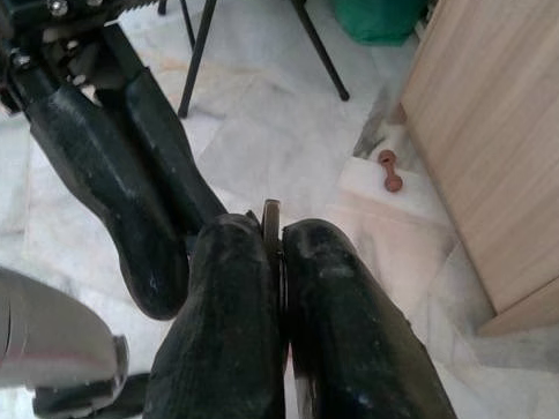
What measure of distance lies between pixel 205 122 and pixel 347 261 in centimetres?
108.4

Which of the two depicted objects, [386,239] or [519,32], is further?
[386,239]

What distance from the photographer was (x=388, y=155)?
1.102 m

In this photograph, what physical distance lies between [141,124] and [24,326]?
24.2 cm

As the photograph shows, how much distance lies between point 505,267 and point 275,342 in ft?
2.799

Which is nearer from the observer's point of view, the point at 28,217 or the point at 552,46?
the point at 552,46

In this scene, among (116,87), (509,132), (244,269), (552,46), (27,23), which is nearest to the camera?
(244,269)

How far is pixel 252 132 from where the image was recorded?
1120 mm

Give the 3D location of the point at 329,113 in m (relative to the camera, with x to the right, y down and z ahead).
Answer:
(0.123, -0.239, 1.178)

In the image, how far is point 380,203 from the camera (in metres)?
1.051

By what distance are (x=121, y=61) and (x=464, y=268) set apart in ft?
3.192

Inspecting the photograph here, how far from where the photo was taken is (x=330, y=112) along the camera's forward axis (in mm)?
1181

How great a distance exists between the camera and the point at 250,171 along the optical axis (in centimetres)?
105.7

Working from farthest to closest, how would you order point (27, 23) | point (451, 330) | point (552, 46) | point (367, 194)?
1. point (367, 194)
2. point (451, 330)
3. point (552, 46)
4. point (27, 23)

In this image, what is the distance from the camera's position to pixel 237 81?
1206mm

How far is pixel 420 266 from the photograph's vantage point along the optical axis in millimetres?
980

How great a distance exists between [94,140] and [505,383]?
3.131 feet

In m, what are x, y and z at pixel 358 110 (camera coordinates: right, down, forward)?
(0.198, -0.251, 1.196)

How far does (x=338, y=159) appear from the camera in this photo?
1103mm

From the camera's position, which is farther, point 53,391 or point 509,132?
point 509,132

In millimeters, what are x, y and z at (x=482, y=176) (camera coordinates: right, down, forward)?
(360, -59, 847)

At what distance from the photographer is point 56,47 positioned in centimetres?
12.8

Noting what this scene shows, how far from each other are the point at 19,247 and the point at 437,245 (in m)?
0.860
